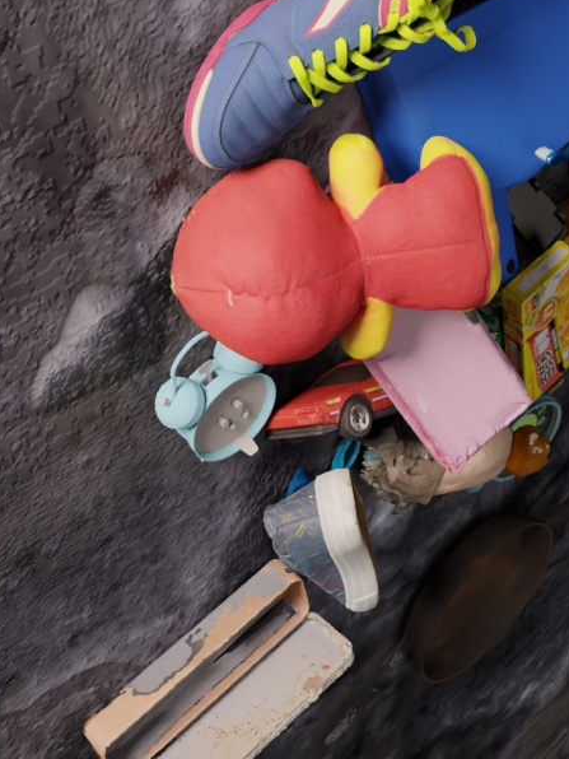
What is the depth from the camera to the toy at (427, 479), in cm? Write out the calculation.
Edges: (362, 467), (546, 465)
True size parallel to the image plane ≈ 16.6 cm
Size in pixels = √((546 - 362)² + (467 - 465)²) = 184 px
Focal length ≈ 1170 px
Distance from the camera = focal length × true size / size in pixels = 1170 × 16.6 / 184 = 105.6 cm
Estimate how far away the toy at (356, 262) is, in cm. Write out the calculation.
Edges: (177, 300), (491, 198)
True size parallel to the image plane ≈ 21.0 cm
Size in pixels = √((491 - 177)² + (300 - 198)²) = 330 px
Distance from the camera = focal length × true size / size in pixels = 1170 × 21.0 / 330 = 74.5 cm
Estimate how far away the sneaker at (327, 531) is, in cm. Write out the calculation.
Edges: (317, 476), (367, 611)
True size parallel to the image plane ≈ 12.4 cm
Size in pixels = √((367 - 317)² + (611 - 476)²) = 144 px
Distance from the camera = focal length × true size / size in pixels = 1170 × 12.4 / 144 = 100.8 cm
